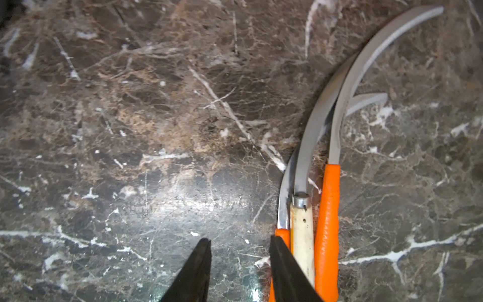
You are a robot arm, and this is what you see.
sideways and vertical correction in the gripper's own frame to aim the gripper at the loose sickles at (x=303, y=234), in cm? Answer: right: 6.0, down: 5.5
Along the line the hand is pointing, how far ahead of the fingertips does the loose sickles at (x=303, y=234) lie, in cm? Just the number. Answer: 5.1
